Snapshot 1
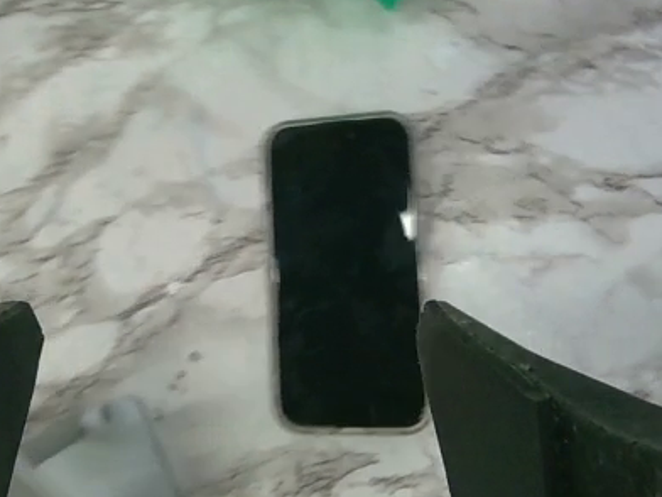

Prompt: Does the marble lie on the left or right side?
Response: Left

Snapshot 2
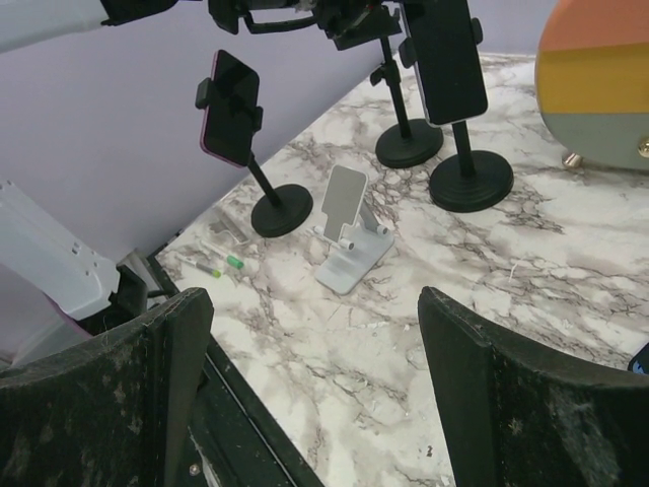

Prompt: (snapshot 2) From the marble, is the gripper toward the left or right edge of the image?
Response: Left

